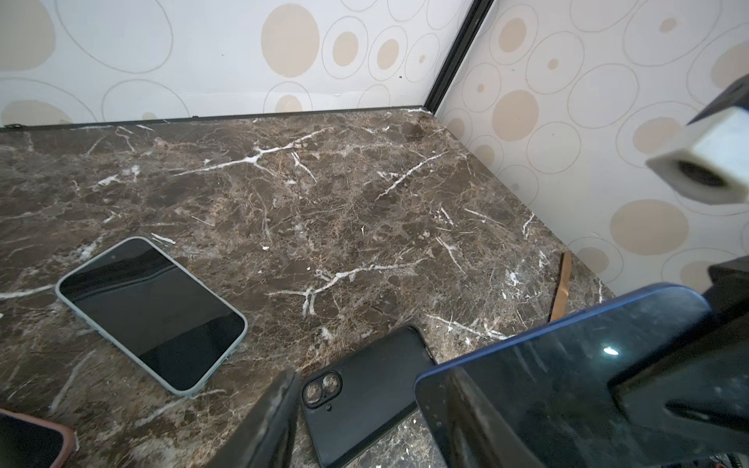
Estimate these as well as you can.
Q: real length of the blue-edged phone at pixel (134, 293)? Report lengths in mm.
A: 154 millimetres.
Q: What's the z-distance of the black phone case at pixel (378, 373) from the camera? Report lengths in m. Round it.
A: 0.28 metres.
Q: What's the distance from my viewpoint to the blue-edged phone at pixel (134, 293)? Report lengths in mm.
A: 240 millimetres.
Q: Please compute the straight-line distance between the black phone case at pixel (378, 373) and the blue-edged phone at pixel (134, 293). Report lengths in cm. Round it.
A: 24 centimetres.
